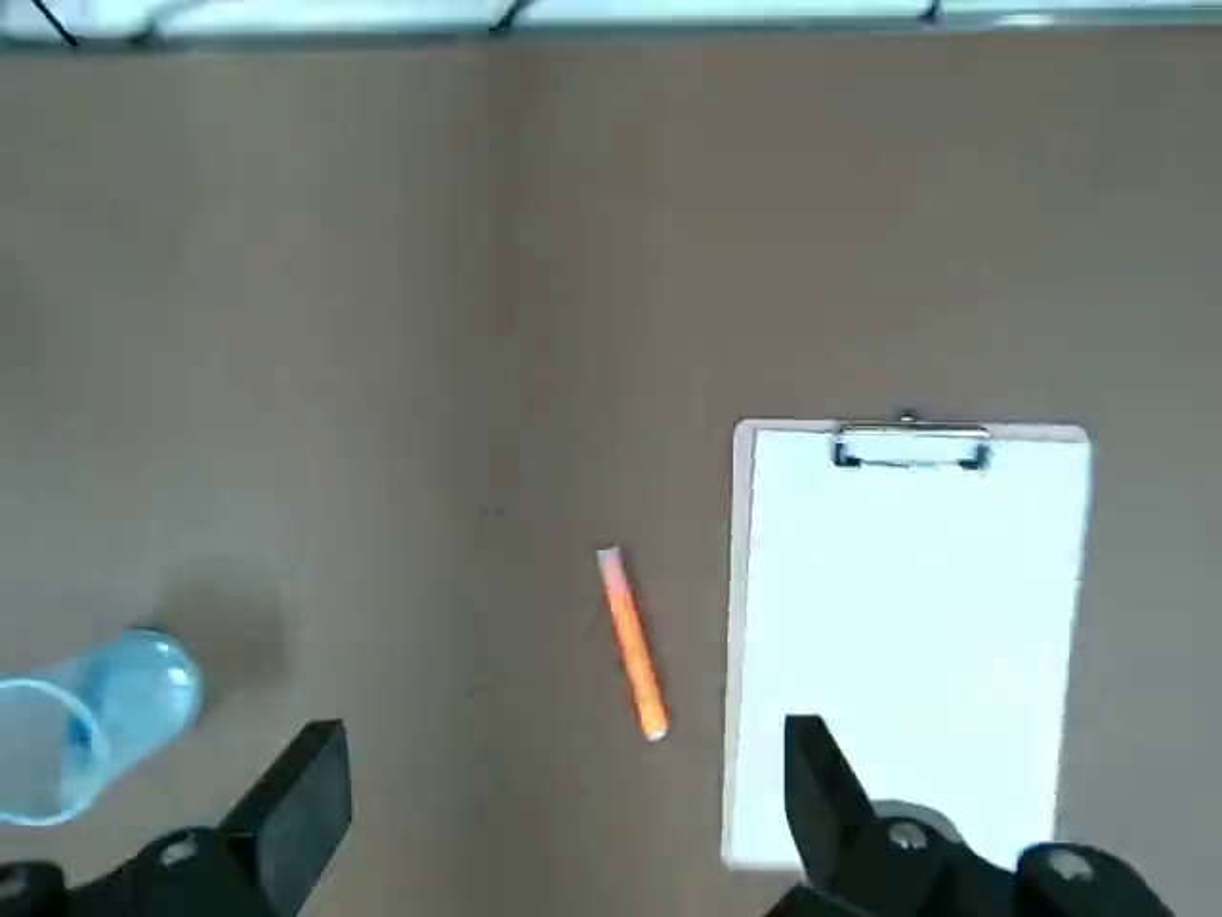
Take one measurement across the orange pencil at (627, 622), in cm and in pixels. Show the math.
True size ≈ 13.4 cm
Opposite edges: (607, 549), (659, 739)
Size in the image = √((659 - 607)² + (739 - 549)²) = 197 px
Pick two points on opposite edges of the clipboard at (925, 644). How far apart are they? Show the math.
True size ≈ 22.1 cm
Opposite edges: (729, 638), (1069, 650)
Size in the image = √((1069 - 729)² + (650 - 638)²) = 340 px
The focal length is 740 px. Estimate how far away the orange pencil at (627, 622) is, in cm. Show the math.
Depth = focal length · true size / size in the image = 740 · 13.4 / 197 = 50.3 cm
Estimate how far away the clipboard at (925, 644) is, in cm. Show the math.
Depth = focal length · true size / size in the image = 740 · 22.1 / 340 = 48.1 cm
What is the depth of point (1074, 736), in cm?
48.6
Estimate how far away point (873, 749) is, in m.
0.495
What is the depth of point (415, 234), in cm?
48.3
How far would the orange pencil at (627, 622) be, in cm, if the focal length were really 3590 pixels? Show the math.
Depth = focal length · true size / size in the image = 3590 · 13.4 / 197 = 244.2 cm
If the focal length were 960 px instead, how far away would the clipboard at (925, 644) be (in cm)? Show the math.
Depth = focal length · true size / size in the image = 960 · 22.1 / 340 = 62.4 cm
